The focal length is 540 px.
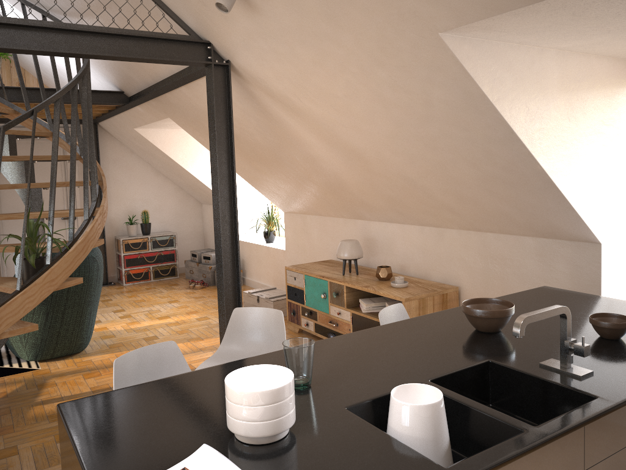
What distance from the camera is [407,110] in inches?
124

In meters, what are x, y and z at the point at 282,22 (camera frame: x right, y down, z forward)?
(-0.17, -1.07, 3.07)

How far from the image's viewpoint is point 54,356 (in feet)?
15.6

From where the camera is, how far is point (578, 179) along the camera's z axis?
312cm

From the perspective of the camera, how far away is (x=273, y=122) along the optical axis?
172 inches

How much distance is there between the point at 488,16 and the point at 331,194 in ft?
9.82

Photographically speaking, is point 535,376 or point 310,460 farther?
point 535,376

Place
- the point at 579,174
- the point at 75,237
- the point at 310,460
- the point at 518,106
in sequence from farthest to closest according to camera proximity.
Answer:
the point at 75,237 → the point at 579,174 → the point at 518,106 → the point at 310,460

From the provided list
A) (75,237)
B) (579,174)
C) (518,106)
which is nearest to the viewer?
(518,106)

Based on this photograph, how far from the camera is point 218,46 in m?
3.73

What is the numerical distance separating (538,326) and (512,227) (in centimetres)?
159

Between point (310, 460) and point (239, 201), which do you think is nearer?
point (310, 460)

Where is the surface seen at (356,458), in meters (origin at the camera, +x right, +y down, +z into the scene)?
(0.10, 0.58, 1.28)

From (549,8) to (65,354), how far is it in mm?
4614

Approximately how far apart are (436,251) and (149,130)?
4.34 metres

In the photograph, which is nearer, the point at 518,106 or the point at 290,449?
the point at 290,449

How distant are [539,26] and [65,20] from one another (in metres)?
4.18

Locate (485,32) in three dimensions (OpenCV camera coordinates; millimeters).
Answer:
(791, -823, 2482)

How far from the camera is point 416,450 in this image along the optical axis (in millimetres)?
1391

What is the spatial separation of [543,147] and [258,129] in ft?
8.08

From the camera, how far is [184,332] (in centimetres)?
546

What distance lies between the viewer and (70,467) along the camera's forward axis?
57.8 inches

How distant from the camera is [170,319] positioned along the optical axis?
5.96 metres
